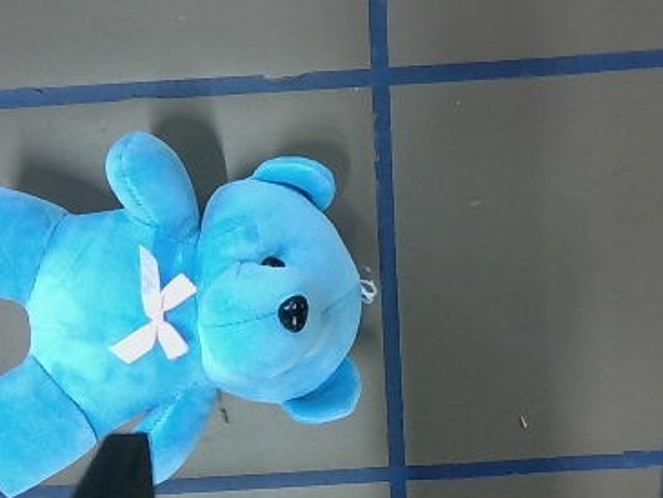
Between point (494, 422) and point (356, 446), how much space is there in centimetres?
8.1

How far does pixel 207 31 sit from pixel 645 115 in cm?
24.5

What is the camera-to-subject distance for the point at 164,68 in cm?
46.0

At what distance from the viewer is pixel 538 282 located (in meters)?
0.48

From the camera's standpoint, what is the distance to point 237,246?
410 millimetres

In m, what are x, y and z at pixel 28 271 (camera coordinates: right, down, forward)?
(-0.152, 0.011, 0.422)

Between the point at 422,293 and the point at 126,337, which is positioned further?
the point at 422,293

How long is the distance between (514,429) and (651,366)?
86 mm

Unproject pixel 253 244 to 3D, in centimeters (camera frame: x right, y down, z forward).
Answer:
(-3.8, -0.2, 40.9)

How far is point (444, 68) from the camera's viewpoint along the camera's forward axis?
0.46 m

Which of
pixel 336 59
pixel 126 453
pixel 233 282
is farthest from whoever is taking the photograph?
pixel 336 59

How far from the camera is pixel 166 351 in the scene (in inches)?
16.41

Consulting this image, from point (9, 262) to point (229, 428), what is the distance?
0.16m

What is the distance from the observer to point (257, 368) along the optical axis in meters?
0.40

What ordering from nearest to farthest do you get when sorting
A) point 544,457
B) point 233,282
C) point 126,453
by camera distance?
point 126,453 < point 233,282 < point 544,457

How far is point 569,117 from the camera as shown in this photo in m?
0.46

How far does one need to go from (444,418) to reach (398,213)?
12.3 centimetres

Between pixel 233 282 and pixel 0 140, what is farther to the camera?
pixel 0 140

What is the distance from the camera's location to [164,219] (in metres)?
0.41

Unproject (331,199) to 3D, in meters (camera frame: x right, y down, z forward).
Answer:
(0.000, -0.027, 0.448)

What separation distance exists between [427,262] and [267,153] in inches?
4.28

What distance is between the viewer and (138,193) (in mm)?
405
